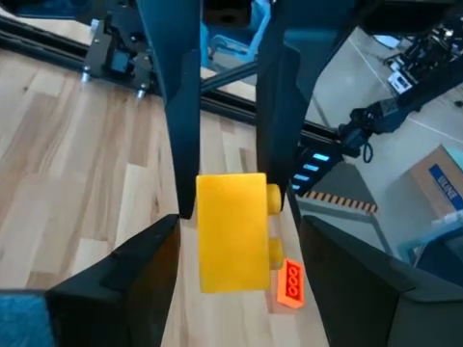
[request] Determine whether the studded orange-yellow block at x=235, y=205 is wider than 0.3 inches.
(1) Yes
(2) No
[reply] 1
